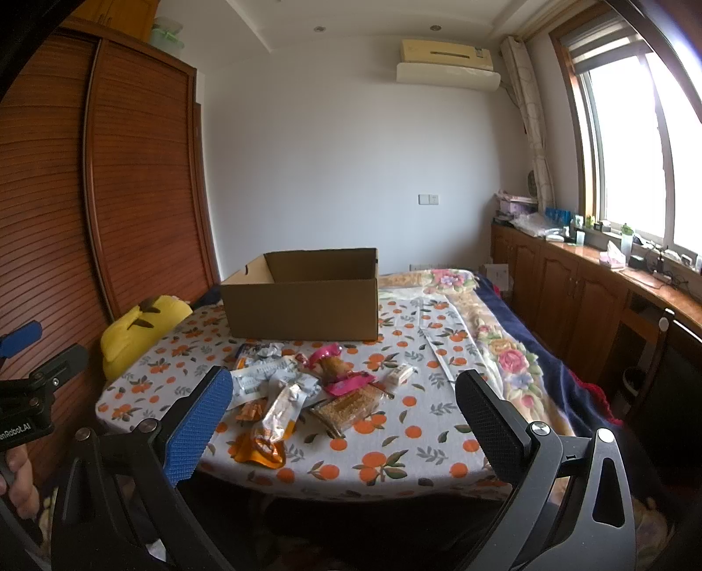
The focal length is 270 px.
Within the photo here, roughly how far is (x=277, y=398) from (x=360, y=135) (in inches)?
83.34

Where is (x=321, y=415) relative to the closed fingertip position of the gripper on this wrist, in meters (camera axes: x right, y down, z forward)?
(-0.029, 0.117, 0.177)

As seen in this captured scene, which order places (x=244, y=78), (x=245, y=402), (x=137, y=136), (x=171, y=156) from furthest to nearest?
1. (x=244, y=78)
2. (x=171, y=156)
3. (x=137, y=136)
4. (x=245, y=402)

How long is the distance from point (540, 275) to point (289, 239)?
1.98 m

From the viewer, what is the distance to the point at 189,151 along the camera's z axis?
109.4 centimetres

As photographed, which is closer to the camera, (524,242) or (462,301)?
(462,301)

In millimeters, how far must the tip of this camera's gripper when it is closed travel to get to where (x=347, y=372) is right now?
257

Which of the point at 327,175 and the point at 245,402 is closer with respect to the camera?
the point at 245,402

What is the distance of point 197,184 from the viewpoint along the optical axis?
120.3 cm

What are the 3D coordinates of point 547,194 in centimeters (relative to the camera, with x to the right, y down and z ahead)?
(153.4, -72.4, 151.3)

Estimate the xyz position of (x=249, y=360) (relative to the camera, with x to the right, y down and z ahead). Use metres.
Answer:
(-0.159, 0.117, 0.425)

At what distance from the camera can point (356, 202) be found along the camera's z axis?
2.12 metres

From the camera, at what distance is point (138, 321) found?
0.69 metres

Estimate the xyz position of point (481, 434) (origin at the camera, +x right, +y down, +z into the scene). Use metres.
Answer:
(0.050, 0.052, 0.079)

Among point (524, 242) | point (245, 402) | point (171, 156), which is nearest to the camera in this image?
point (245, 402)

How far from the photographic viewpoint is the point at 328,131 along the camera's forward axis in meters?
1.91

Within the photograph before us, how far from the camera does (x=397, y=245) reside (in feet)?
7.30

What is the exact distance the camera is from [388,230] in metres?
2.19

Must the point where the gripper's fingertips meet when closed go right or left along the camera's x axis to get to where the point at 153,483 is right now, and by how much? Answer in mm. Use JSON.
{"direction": "left", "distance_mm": 48}

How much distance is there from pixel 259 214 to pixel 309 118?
3.061 ft

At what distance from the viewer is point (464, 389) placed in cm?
9.7

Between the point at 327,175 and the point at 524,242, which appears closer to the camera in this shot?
the point at 524,242

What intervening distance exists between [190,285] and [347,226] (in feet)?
4.54

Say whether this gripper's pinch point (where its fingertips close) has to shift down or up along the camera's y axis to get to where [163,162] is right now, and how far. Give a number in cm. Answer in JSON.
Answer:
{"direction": "up", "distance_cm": 61.8}

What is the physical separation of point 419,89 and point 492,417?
2417mm

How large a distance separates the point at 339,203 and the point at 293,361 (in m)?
1.90

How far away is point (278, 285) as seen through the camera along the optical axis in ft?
1.51
